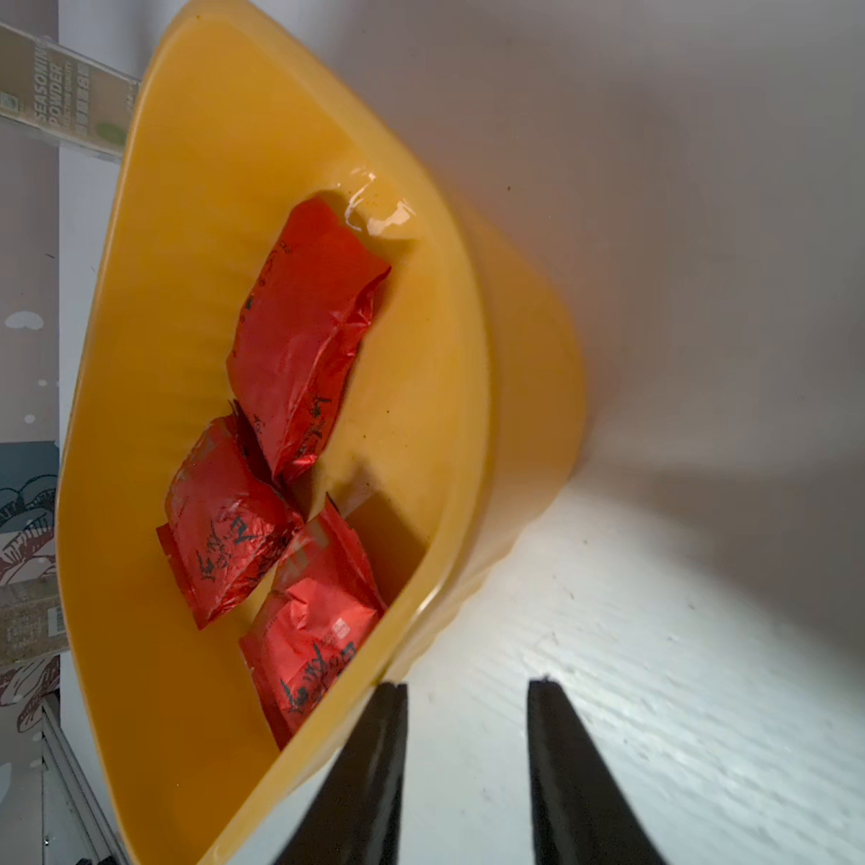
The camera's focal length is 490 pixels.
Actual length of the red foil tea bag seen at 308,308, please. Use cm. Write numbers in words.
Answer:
Eight centimetres
